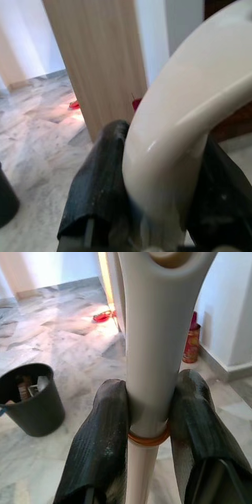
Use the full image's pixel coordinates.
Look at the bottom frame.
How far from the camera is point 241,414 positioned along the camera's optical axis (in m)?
0.93

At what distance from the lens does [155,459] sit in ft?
0.41

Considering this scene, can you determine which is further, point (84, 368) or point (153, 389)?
point (84, 368)

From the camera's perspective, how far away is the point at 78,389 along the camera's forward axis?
47.81 inches

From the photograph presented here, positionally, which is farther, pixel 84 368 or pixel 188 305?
pixel 84 368

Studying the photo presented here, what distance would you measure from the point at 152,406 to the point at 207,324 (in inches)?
45.26

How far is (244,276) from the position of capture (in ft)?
2.60

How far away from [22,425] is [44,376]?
0.24 meters

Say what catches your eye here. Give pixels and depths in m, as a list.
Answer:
- broom handle [154, 336]: 0.066 m

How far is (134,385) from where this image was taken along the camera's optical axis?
0.265ft

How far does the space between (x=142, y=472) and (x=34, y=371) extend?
0.99 m

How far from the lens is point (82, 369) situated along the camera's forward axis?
53.13 inches

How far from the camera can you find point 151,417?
8.9 centimetres

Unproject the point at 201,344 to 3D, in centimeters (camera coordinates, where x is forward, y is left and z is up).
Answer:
(122.2, -43.6, 19.6)

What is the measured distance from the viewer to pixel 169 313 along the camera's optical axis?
0.202 feet

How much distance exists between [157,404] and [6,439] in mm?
1127

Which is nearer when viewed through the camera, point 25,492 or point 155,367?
point 155,367

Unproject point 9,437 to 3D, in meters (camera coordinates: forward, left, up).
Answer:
(1.020, 0.547, -0.281)
